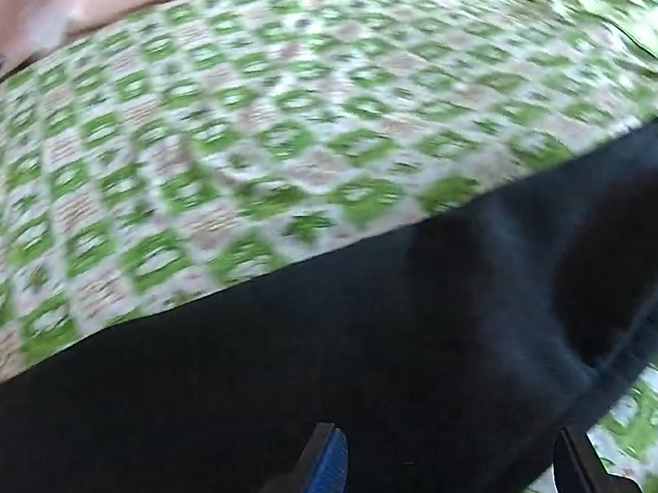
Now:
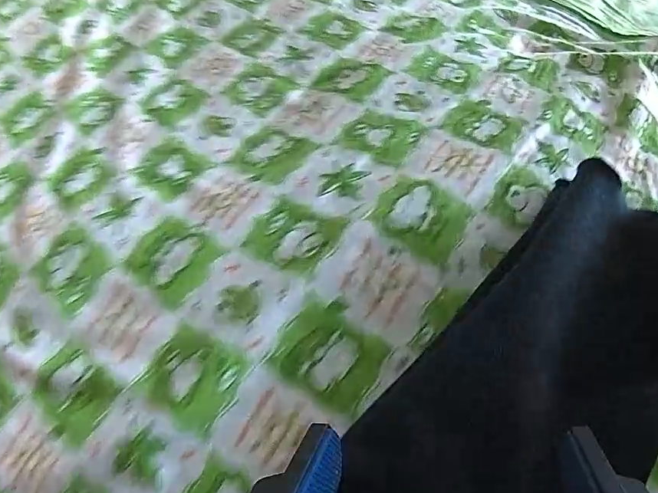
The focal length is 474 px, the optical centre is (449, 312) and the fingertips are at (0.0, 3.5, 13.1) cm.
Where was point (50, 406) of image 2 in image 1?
[245, 202]
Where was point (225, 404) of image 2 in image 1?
[382, 211]
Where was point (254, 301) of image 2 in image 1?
[417, 169]
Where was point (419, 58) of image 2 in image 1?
[550, 76]
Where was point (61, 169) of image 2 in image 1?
[283, 94]
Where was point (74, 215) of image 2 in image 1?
[292, 116]
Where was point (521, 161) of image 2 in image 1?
[613, 133]
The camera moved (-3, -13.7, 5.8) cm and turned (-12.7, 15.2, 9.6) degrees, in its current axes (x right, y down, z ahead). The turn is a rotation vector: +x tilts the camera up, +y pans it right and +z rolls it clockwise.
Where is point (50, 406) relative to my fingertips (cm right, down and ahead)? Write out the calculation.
In image 1: (245, 202)
Lens distortion: too large to triangulate
Estimated depth: about 14.9 cm
Right of the camera: about -17.4 cm
Down from the camera: about 4.1 cm
From the fingertips = (right, down, depth) - fingertips = (-17.4, 4.1, 14.9) - (0.0, 3.5, 13.1) = (-17.4, 0.6, 1.8) cm
Between the fingers? no
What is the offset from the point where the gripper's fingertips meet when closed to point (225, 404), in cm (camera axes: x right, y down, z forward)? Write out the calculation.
In image 1: (382, 211)
Lens distortion: large, but it has little effect on this depth
Corrected for the turn = (382, 211) rotated by (12.7, -15.2, -9.6) degrees = (205, 106)
Disparity in y = 106 - 404 = -298 px
Pixels from centre = 106 - 312 = -206 px
Depth = (focal length * move down - pixels from centre * move ahead) / disparity = (474 * (-13.7) - (-206) * 5.8) / (-298) = (-6493.8 - (-1194.8)) / (-298) = -5299 / (-298) = 17.8 cm
Right of the camera: about -9.2 cm
Down from the camera: about 3.8 cm
From the fingertips = (right, down, depth) - fingertips = (-9.2, 3.8, 17.8) - (0.0, 3.5, 13.1) = (-9.2, 0.3, 4.7) cm
Between the fingers? no
